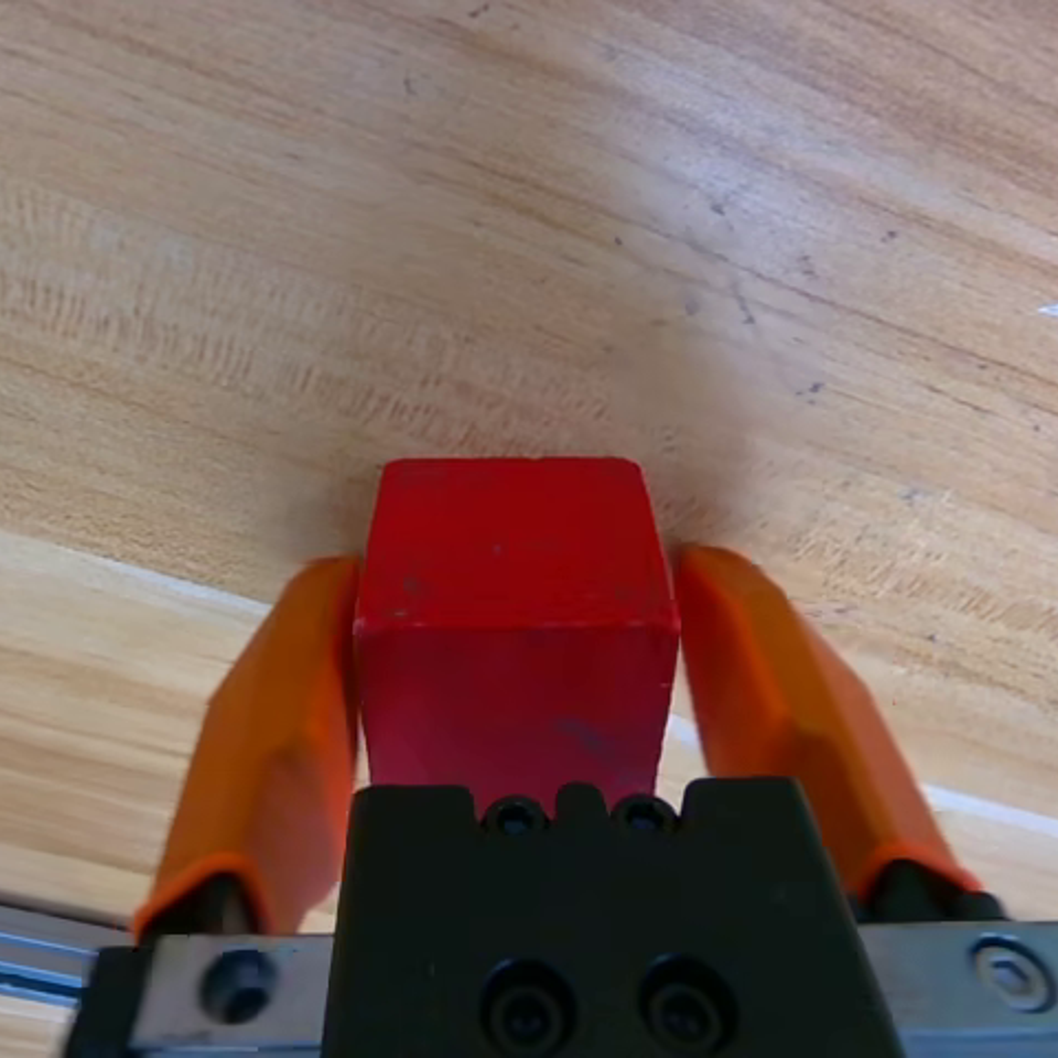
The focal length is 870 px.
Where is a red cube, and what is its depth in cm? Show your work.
Location: (516, 607)
Edge pixels: (355, 635), (677, 635)
Size in pixels = 677 − 355 = 322 px
True size ≈ 3.9 cm
Distance from the camera = focal length × true size / size in pixels = 870 × 3.9 / 322 = 10.5 cm
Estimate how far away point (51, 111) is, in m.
0.11
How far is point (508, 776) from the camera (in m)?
0.12
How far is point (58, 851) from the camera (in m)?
0.20
